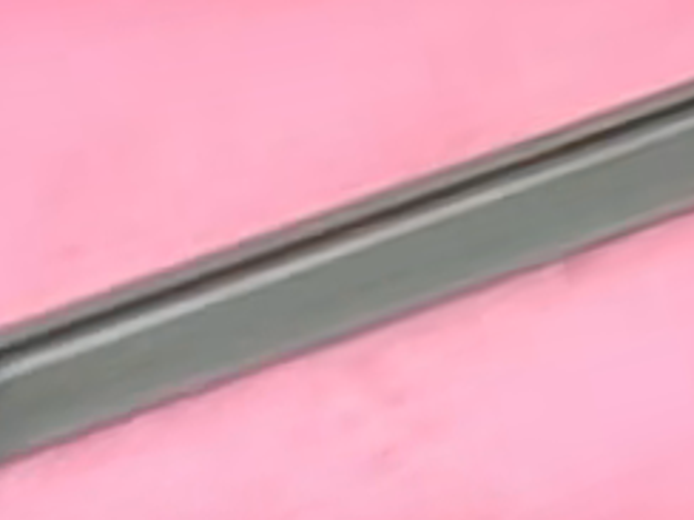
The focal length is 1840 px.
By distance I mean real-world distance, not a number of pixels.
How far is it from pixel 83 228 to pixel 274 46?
1.58 inches

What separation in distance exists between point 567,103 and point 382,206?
0.032 metres

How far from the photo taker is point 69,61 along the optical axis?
0.901 ft

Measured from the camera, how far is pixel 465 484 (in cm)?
25.6

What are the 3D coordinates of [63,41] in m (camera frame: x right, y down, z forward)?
(-0.043, -0.033, 0.275)

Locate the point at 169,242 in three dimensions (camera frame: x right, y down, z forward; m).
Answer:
(-0.026, -0.002, 0.266)

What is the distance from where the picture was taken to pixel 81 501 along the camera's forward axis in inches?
9.93

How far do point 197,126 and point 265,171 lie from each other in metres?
0.012

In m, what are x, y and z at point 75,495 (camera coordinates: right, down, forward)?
(-0.037, 0.033, 0.253)

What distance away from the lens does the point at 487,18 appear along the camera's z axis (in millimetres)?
278

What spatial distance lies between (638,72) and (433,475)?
6.8 centimetres

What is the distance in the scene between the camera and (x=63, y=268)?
26.4cm

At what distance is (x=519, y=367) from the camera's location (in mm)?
261

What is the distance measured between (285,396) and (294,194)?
3.0 cm

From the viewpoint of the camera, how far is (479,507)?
255 mm

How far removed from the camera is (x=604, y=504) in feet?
0.835

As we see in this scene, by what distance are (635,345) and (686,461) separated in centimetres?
1.8

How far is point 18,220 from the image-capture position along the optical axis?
0.873 ft
